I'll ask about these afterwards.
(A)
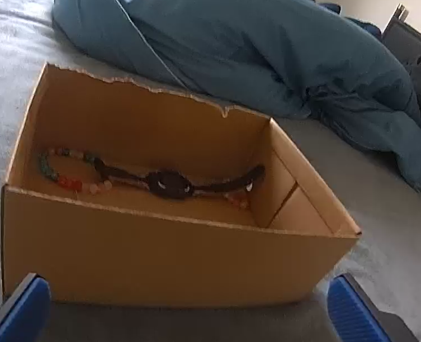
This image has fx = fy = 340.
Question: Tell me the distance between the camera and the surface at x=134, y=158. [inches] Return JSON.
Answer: {"answer_in": 16.6}

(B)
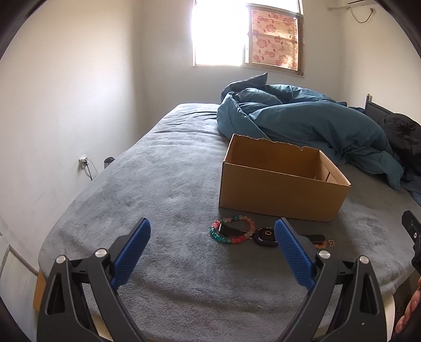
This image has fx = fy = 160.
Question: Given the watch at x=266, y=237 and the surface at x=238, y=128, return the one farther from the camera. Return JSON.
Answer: {"answer": "surface at x=238, y=128"}

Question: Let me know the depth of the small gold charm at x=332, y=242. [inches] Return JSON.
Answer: {"answer_in": 10.1}

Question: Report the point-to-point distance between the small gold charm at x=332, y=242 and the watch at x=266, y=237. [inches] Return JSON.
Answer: {"answer_in": 6.5}

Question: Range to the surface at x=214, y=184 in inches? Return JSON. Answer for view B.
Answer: {"answer_in": 16.9}

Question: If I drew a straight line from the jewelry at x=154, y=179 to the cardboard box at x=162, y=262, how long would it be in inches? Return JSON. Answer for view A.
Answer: {"answer_in": 7.0}

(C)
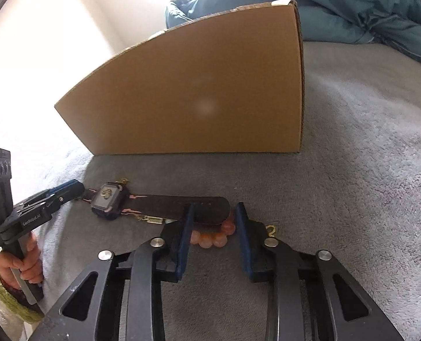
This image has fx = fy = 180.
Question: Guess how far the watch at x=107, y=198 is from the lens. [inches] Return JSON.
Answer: {"answer_in": 6.1}

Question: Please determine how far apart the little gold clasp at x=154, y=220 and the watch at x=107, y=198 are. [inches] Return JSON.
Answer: {"answer_in": 2.4}

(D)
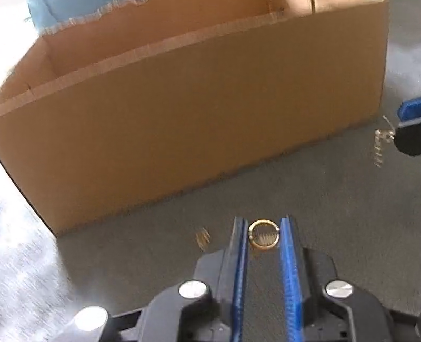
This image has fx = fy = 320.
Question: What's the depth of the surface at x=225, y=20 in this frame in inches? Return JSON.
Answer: {"answer_in": 14.5}

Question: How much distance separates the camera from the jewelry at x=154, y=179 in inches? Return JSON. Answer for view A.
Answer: {"answer_in": 15.7}

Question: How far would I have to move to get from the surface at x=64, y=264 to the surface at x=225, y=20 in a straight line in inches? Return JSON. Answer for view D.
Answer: {"answer_in": 12.6}

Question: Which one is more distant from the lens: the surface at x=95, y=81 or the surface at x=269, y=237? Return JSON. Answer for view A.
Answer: {"answer": "surface at x=95, y=81"}

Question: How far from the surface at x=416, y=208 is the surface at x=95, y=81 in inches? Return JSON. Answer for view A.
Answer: {"answer_in": 30.3}

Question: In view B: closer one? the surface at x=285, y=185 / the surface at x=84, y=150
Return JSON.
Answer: {"answer": "surface at x=285, y=185"}

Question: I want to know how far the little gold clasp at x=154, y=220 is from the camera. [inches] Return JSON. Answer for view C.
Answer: {"answer_in": 5.2}

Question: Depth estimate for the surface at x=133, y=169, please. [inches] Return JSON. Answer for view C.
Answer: {"answer_in": 7.2}

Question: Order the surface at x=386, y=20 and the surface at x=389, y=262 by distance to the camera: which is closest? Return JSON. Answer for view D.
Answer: {"answer": "surface at x=389, y=262"}

